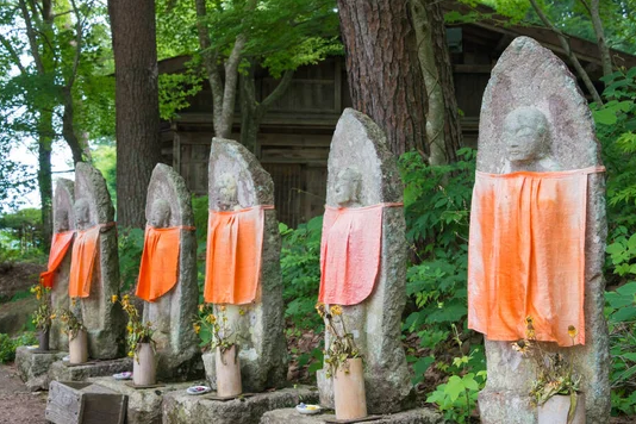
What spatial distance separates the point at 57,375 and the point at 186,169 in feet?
26.0

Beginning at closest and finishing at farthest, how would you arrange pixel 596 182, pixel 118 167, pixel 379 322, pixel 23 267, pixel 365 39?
pixel 596 182, pixel 379 322, pixel 365 39, pixel 118 167, pixel 23 267

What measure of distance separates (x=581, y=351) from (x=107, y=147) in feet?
102

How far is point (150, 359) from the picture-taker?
6097mm

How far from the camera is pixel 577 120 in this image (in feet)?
12.6

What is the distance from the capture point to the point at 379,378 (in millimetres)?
4626

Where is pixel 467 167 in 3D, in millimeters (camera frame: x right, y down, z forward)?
(1109, -331, 6244)

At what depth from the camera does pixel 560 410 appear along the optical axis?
11.3ft

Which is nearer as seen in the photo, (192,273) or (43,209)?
(192,273)

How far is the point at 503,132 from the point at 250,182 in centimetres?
207

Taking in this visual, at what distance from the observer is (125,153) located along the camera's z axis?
1040cm

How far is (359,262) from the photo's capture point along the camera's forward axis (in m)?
4.74

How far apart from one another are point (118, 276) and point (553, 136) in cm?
445

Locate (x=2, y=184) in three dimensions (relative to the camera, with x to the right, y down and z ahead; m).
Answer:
(-5.76, -0.51, 15.37)

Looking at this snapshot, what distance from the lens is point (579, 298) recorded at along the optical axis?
3.71 metres

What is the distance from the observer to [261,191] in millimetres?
5621

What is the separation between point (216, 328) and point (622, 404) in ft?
8.33

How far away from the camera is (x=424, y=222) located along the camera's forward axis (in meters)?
6.13

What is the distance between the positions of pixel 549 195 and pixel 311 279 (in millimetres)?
3062

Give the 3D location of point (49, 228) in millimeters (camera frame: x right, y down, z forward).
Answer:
(-5564, 333, 17404)

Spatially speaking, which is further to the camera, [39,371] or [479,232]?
[39,371]

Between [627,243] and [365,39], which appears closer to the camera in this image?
[627,243]

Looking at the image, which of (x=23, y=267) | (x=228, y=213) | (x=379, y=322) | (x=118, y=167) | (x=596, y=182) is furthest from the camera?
(x=23, y=267)
